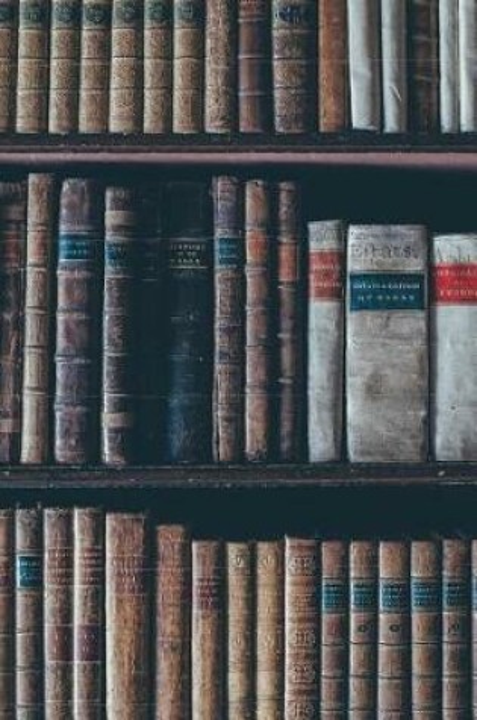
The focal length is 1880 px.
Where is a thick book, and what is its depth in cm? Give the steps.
Pixel: (326, 338)
Opposite edges: (323, 220), (323, 460)
Size in the image = 460 - 220 = 240 px
Physical size ~ 20.4 cm
Distance from the camera = focal length * physical size / size in the image = 1880 * 20.4 / 240 = 159.8 cm
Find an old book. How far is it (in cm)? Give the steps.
Pixel: (37, 319)
Opposite edges: (34, 461), (43, 173)
Size in the image = sqrt((43 - 34)**2 + (461 - 173)**2) = 288 px
Physical size ~ 24.4 cm
Distance from the camera = focal length * physical size / size in the image = 1880 * 24.4 / 288 = 159.3 cm
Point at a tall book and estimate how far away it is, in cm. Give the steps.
Pixel: (79, 320)
Opposite edges: (73, 463), (79, 178)
Size in the image = sqrt((79 - 73)**2 + (463 - 178)**2) = 285 px
Physical size ~ 24.1 cm
Distance from the camera = focal length * physical size / size in the image = 1880 * 24.1 / 285 = 159.0 cm
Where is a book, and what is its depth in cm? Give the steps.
Pixel: (388, 343)
Opposite edges: (388, 228), (388, 461)
Size in the image = 461 - 228 = 233 px
Physical size ~ 19.7 cm
Distance from the camera = focal length * physical size / size in the image = 1880 * 19.7 / 233 = 159.0 cm
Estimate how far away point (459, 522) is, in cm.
178.6
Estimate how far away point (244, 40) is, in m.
1.59
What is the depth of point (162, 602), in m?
1.60
